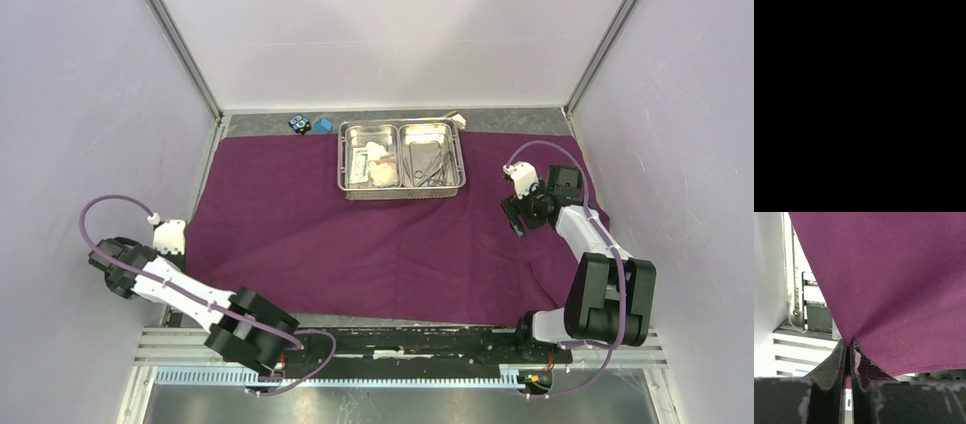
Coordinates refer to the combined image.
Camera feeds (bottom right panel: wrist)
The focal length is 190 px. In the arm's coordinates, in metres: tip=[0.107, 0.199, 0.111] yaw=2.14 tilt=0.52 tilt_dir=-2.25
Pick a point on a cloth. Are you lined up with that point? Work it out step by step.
Cloth: at (925, 278)
Going straight down, the gripper lands at: (853, 329)
Error right in the image ≈ 0.066 m
Error up in the image ≈ 0.037 m
Image right, in the arm's axes = (cos(yaw), sin(yaw)) = (cos(2.14), sin(2.14)) = (-0.539, 0.842)
Image up, in the arm's axes = (-sin(yaw), cos(yaw)) = (-0.842, -0.539)
Move = error right × image right + error up × image up = 0.066 × (-0.539, 0.842) + 0.037 × (-0.842, -0.539) = (-0.067, 0.036) m
New position = tip + move = (0.107, 0.199) + (-0.067, 0.036) = (0.040, 0.235) m
Length of the move = √((-0.067)² + 0.036²) = 0.076 m
Lined up (within 0.02 m)? 0.076 ≥ 0.02, so no
